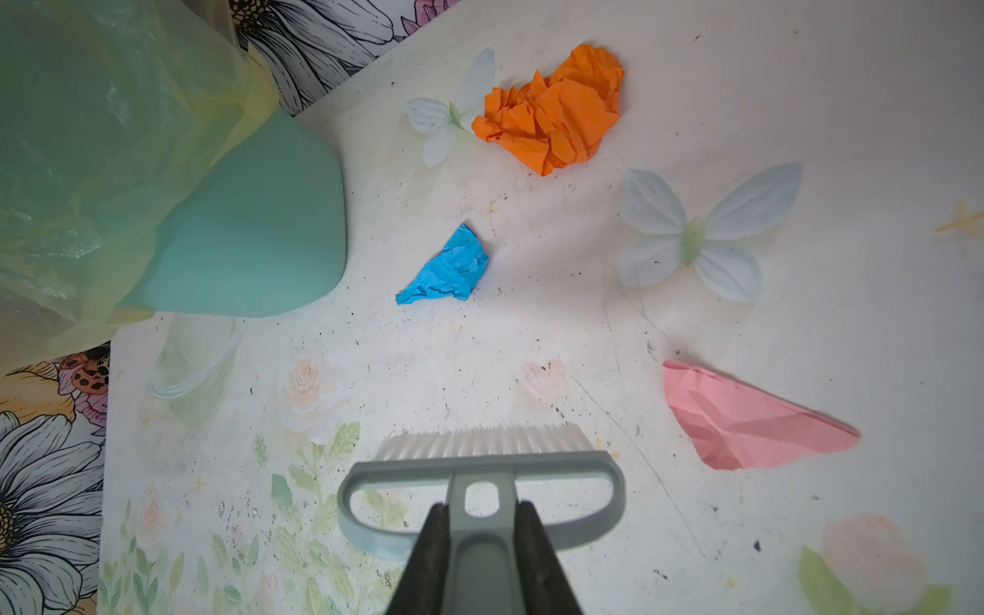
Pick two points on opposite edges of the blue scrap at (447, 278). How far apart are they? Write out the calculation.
Physical size ≈ 4.8 cm
Edges: (429, 262), (467, 297)
Size in the image = √((467 - 429)² + (297 - 262)²) = 52 px
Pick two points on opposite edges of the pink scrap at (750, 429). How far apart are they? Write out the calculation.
Physical size ≈ 4.9 cm
Edges: (734, 470), (765, 392)
Size in the image = √((765 - 734)² + (470 - 392)²) = 84 px
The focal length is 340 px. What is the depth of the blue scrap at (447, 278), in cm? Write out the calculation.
Depth = focal length × physical size / size in the image = 340 × 4.8 / 52 = 31.4 cm
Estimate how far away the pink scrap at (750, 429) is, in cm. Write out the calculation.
Depth = focal length × physical size / size in the image = 340 × 4.9 / 84 = 19.8 cm
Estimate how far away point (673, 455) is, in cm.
22.9
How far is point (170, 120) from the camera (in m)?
0.21
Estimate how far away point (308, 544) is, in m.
0.37
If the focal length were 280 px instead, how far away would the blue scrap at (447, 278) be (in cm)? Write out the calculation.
Depth = focal length × physical size / size in the image = 280 × 4.8 / 52 = 25.8 cm
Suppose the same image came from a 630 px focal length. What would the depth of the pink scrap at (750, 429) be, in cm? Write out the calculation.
Depth = focal length × physical size / size in the image = 630 × 4.9 / 84 = 36.8 cm
